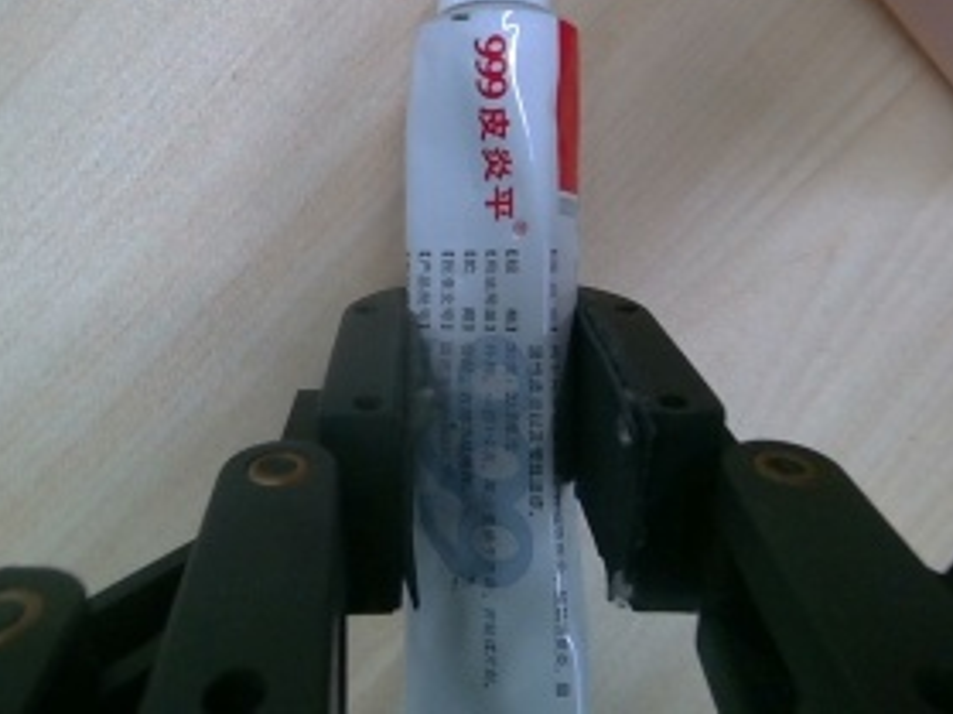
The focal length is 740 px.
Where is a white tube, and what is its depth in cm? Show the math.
Position in the image: (493, 637)
Opposite edges: (411, 304), (572, 304)
Span in pixels = 572 - 411 = 161 px
Physical span ≈ 2.0 cm
Distance = focal length · physical span / span in pixels = 740 · 2.0 / 161 = 9.2 cm
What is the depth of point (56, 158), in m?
0.115
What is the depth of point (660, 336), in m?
0.089
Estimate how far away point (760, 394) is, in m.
0.143
